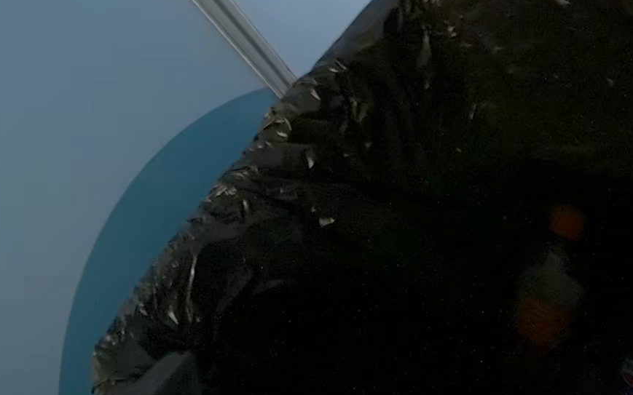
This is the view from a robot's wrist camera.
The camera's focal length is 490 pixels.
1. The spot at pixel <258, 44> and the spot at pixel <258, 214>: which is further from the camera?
the spot at pixel <258, 44>
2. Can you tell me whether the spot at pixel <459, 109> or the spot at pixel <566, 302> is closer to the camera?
the spot at pixel <459, 109>
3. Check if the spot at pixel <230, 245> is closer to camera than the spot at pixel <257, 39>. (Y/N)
Y
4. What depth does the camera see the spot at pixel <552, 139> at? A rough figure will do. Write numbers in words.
thirty-four centimetres
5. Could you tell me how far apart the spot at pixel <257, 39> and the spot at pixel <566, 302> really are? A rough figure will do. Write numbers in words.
fifty-four centimetres
